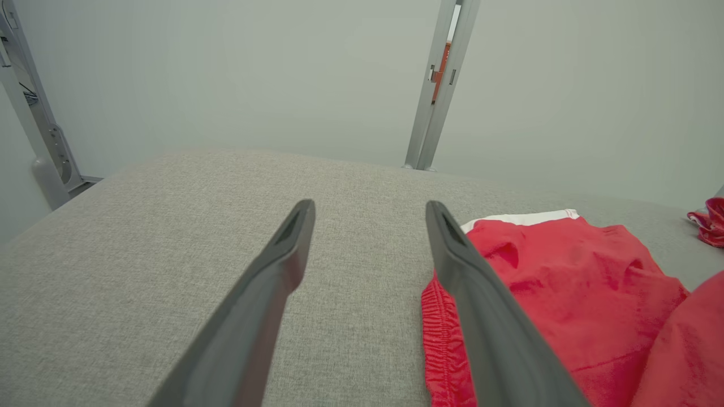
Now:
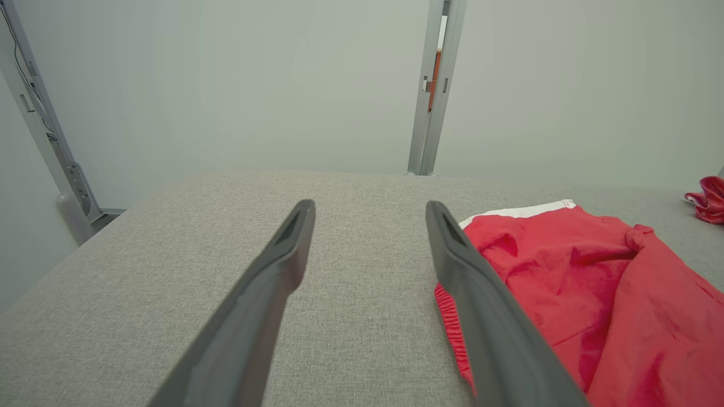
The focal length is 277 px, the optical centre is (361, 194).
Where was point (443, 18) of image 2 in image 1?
[456, 8]
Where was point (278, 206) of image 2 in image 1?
[262, 190]
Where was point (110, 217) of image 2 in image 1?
[88, 186]
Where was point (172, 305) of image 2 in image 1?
[131, 295]
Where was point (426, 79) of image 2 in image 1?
[433, 68]
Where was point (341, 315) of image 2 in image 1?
[319, 320]
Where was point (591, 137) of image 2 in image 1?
[595, 145]
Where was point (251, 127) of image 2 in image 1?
[244, 103]
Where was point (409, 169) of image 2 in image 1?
[407, 162]
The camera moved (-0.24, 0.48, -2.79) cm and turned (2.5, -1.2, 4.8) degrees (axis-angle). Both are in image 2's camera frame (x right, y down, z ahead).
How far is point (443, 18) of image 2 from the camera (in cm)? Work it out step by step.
In image 1: (456, 8)
Lens distortion: small
Without the rotation = (456, 8) rotated by (-2.5, 1.2, -4.8) degrees = (445, 17)
Shift in x = 445 - 443 = 2 px, too small to triangulate
Depth: about 62.5 cm
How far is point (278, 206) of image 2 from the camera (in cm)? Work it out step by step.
In image 1: (262, 190)
Lens distortion: small
Without the rotation = (262, 190) rotated by (-2.5, 1.2, -4.8) degrees = (269, 210)
Shift in x = 269 - 278 = -9 px, too small to triangulate
Depth: about 36.7 cm
